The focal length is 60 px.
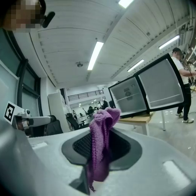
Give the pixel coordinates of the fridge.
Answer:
(127, 97)

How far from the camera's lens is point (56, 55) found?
1411mm

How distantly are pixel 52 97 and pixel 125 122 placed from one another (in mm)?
2102

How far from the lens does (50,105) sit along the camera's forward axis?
158.7 centimetres

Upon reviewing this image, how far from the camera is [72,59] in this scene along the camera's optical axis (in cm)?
183.2

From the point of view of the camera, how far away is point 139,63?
2.262 metres

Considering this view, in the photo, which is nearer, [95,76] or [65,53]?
[65,53]

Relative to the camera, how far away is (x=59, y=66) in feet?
6.205

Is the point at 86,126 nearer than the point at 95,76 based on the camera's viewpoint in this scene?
Yes

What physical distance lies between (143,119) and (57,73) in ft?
10.240

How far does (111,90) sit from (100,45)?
134.3 centimetres

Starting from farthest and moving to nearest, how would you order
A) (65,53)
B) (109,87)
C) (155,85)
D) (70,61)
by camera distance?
(70,61) > (65,53) > (109,87) > (155,85)

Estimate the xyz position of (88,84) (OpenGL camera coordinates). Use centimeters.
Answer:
(-58.2, 85.8, -350.4)

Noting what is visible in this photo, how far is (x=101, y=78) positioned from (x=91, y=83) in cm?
80.9

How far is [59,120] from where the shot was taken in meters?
1.568

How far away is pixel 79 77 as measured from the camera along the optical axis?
10.080 ft

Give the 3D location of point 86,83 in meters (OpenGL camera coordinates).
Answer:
(-0.690, 0.891, -3.444)

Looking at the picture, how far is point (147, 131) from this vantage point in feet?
1.322

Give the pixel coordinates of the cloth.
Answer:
(101, 143)
